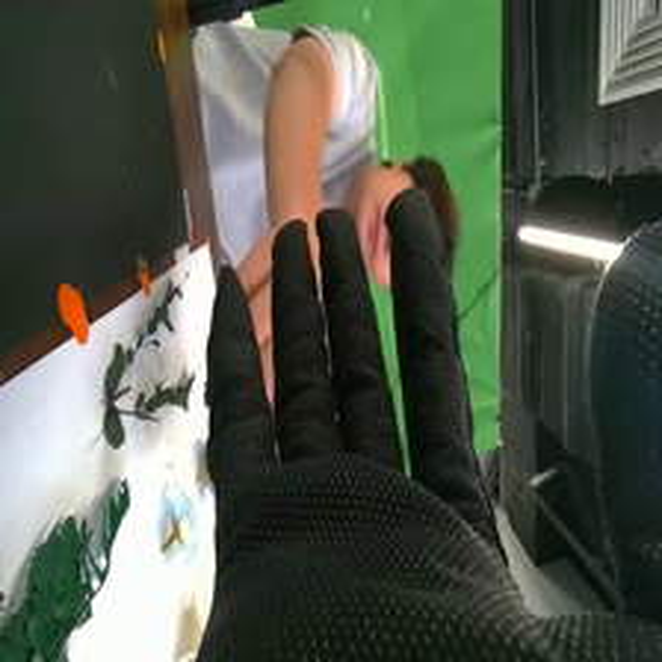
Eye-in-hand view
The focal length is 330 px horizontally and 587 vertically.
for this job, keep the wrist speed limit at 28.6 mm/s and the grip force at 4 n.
Operator: Need the farther of the surface at (506, 175) and the surface at (42, 276) from the camera.
Robot: surface at (506, 175)
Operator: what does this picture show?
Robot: a black textured hand is held out in front of the camera, with leafy sprigs on a white surface and a person by a green backdrop behind it.
Operator: What is the distance between the camera and the dark-leaved sprig at (158, 400), in millimeters? A rough figure will do.
Robot: 261
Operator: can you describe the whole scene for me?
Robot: the view is turned sideways, with a black hand covered in small dots reaching across the middle. there's a white surface with green leafy sprigs on one side, next to a dark panel with orange spots near its edge. a person in a light grey shirt is in front of a green backdrop, and a bright tube light shines in the dark area on the other side.
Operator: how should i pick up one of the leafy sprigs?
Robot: pinch it gently by the stem so the leaves don't get crushed or torn off.
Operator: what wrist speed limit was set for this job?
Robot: the wrist speed limit is 28.6 mm/s.
Operator: the surface at (19, 119) vs the surface at (551, 412), which is further away
Robot: surface at (551, 412)
